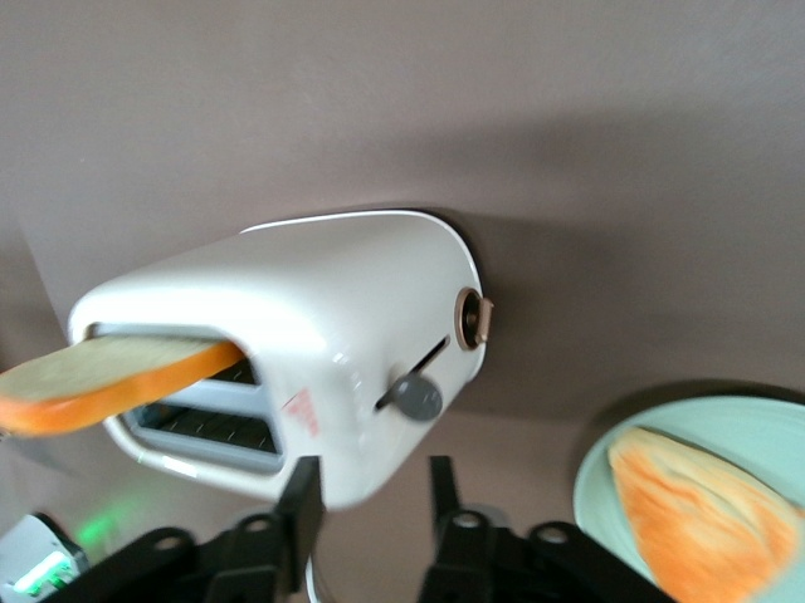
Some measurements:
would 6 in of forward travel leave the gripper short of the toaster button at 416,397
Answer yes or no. No
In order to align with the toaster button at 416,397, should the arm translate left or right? Right
